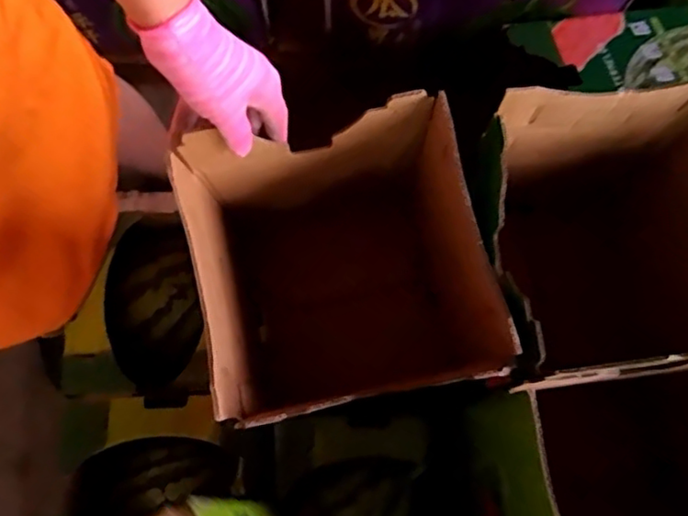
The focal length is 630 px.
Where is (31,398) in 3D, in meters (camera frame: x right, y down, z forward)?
(-0.565, 0.255, 1.136)

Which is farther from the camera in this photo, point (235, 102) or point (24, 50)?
point (24, 50)

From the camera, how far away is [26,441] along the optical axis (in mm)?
1105

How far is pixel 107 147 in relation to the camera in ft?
2.392

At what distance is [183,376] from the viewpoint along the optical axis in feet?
2.422

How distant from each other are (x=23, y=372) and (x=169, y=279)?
55.0cm

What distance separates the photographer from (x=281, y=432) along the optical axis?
2.400 feet

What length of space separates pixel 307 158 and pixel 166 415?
1.199ft

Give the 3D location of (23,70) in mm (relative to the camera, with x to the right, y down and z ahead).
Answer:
(-305, -179, 597)

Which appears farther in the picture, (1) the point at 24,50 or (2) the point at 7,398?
(2) the point at 7,398

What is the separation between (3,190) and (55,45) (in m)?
0.153

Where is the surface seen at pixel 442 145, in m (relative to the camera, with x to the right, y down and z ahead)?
(0.077, -0.088, 0.491)

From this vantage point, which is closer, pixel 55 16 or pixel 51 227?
pixel 55 16

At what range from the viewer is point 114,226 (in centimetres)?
77.2

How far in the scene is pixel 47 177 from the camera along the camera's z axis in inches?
26.29

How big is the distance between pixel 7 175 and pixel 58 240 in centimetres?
10.1

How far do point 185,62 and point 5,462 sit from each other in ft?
3.161

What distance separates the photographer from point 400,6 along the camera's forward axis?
0.906 metres

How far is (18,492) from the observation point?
105.8 cm

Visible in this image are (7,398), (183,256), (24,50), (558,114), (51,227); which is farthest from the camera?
(7,398)

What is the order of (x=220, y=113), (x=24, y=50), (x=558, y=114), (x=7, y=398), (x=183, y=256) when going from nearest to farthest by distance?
(x=220, y=113)
(x=558, y=114)
(x=24, y=50)
(x=183, y=256)
(x=7, y=398)

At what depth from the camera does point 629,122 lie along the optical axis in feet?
1.792

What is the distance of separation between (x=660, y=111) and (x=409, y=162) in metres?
0.220
